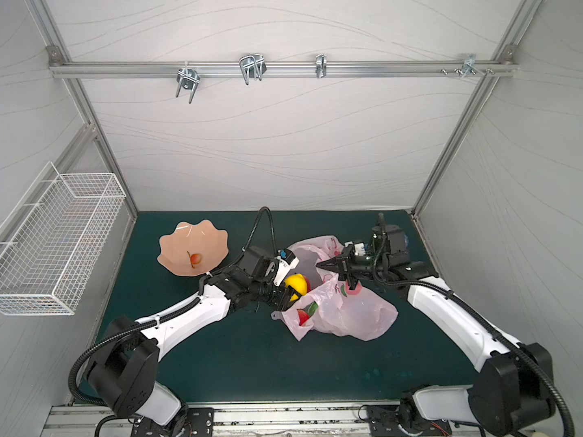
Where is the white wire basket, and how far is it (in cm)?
(37, 265), 68.5 cm
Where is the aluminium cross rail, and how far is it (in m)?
(57, 68), 0.788 m
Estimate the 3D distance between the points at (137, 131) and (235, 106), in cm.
34.5
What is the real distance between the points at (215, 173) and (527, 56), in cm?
96.6
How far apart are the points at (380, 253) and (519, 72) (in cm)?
66.3
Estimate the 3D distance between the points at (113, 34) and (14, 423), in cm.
97.3
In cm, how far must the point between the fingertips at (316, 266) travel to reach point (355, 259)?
11.3
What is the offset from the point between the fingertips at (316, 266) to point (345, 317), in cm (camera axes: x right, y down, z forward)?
6.5, 12.6, -4.5
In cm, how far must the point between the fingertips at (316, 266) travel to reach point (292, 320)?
15.9
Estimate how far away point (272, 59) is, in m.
0.83
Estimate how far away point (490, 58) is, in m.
0.84
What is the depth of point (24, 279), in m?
0.65
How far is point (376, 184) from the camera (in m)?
1.19
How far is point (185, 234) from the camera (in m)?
1.12
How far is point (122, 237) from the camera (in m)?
1.20
